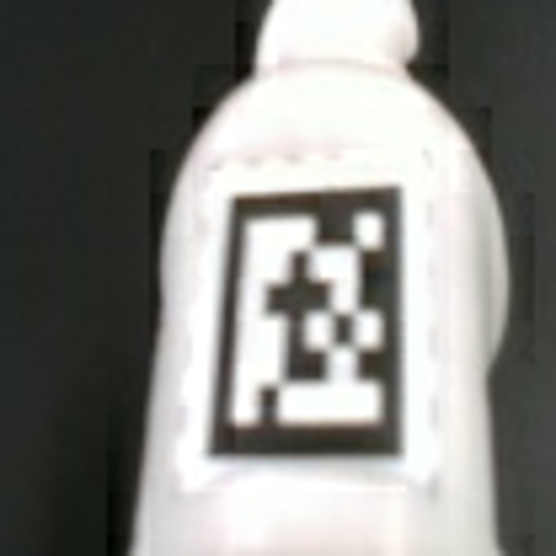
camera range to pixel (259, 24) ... 15.5cm
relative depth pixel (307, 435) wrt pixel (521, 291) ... -6.4cm
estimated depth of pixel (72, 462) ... 12.9cm
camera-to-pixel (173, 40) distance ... 15.2cm
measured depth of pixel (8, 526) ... 12.5cm
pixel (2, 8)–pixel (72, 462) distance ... 5.3cm
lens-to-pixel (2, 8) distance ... 15.2cm
